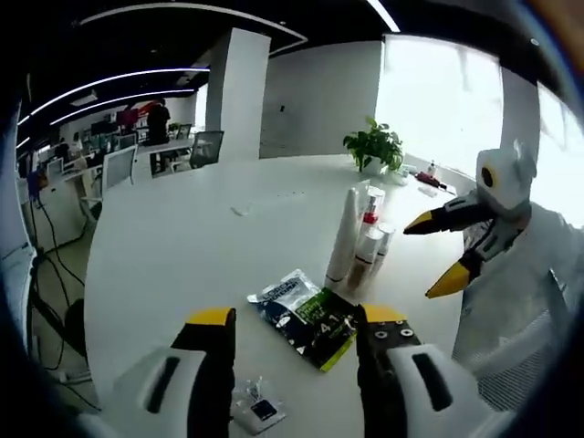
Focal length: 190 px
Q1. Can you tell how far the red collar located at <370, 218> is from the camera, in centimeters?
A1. 27.9 cm.

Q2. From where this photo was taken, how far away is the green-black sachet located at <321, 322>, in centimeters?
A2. 24.6 cm.

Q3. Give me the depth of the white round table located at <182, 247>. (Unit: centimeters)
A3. 36.0 cm.

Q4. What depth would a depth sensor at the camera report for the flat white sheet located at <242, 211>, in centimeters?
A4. 52.9 cm.

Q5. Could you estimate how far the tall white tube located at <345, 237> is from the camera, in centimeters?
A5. 24.8 cm.

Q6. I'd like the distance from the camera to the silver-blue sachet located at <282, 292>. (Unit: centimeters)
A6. 29.1 cm.

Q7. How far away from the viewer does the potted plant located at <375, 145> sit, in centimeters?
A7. 96.4 cm.

